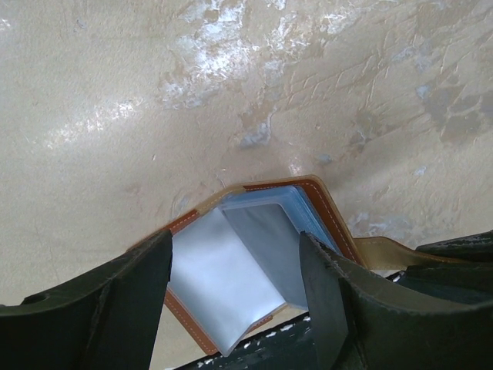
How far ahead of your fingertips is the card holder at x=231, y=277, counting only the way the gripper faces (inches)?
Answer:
I'd say 0.4 inches.
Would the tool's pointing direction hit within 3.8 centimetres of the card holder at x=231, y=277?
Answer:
nope
